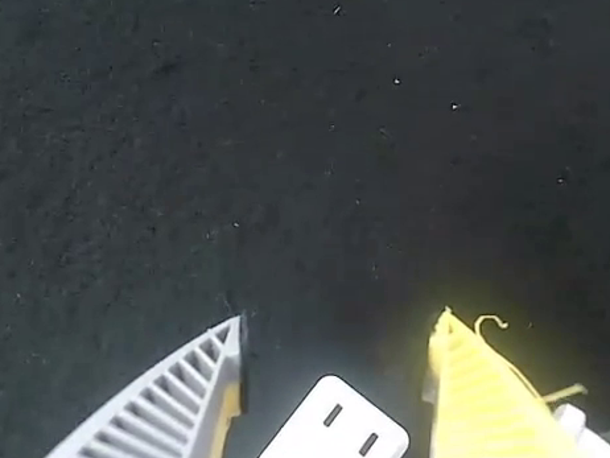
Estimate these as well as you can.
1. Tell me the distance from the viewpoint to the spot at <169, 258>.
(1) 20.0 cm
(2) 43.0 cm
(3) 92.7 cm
(1) 20.0 cm
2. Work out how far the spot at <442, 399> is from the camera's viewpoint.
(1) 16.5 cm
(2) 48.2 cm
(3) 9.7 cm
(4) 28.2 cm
(3) 9.7 cm
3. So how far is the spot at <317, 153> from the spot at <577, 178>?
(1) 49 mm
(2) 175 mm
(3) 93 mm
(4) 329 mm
(3) 93 mm
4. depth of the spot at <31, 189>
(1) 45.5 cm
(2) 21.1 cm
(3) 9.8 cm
(2) 21.1 cm
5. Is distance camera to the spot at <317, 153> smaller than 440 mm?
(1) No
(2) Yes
(2) Yes
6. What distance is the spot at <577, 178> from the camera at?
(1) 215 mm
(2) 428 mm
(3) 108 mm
(1) 215 mm
